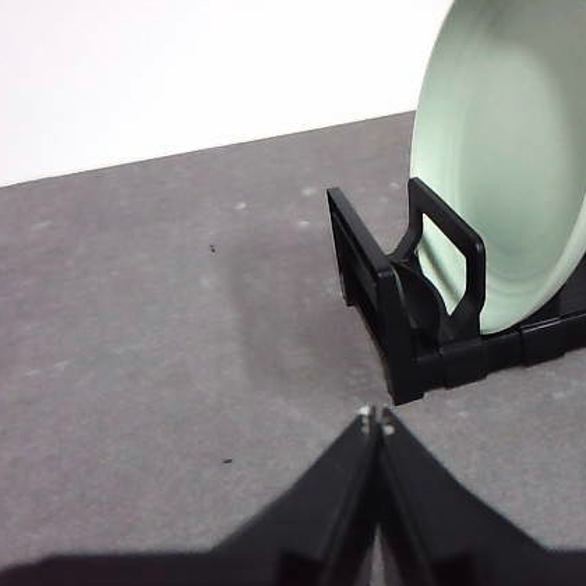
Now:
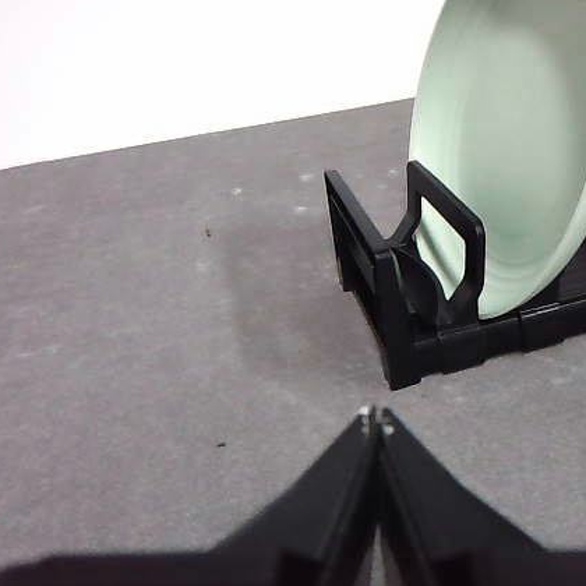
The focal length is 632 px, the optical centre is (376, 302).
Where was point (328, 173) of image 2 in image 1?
[330, 190]
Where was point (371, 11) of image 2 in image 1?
[372, 26]
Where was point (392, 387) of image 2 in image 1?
[396, 401]
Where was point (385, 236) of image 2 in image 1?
[387, 251]
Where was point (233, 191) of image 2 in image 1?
[237, 206]
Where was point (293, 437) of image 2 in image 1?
[298, 453]
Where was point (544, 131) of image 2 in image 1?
[543, 149]
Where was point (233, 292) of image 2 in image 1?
[238, 307]
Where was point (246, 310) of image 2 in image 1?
[250, 325]
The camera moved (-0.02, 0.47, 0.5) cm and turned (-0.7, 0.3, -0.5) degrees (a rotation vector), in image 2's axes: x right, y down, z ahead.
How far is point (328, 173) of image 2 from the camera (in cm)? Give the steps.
In image 1: (330, 190)
Lens distortion: small
With the camera's turn undone = (330, 190) rotated by (0.7, -0.3, 0.5) degrees = (328, 182)
Parallax in y = 182 − 173 = 9 px, too small to triangulate
Depth ≈ 39.0 cm
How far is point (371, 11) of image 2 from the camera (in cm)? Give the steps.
In image 1: (372, 26)
Lens distortion: small
With the camera's turn undone = (372, 26) rotated by (0.7, -0.3, 0.5) degrees = (371, 17)
Parallax in y = 17 − 11 = 6 px, too small to triangulate
Depth ≈ 74.6 cm
